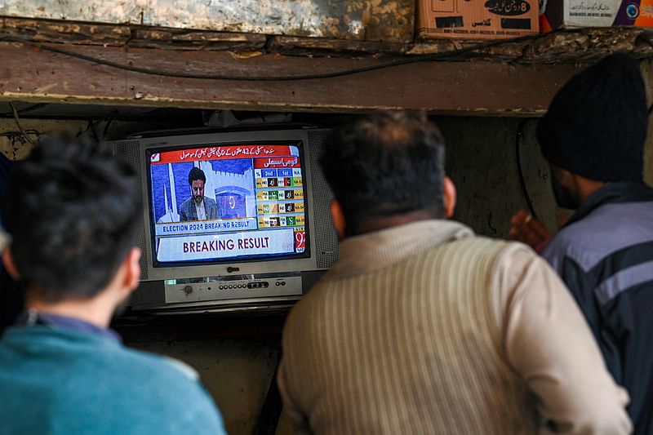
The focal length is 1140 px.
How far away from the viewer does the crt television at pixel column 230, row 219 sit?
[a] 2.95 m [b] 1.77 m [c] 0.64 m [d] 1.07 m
a

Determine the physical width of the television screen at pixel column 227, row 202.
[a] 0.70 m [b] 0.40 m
b

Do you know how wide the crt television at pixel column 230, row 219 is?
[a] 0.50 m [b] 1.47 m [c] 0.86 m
a

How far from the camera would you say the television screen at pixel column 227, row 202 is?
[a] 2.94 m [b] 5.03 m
a

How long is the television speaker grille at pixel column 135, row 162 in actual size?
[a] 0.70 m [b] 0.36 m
b

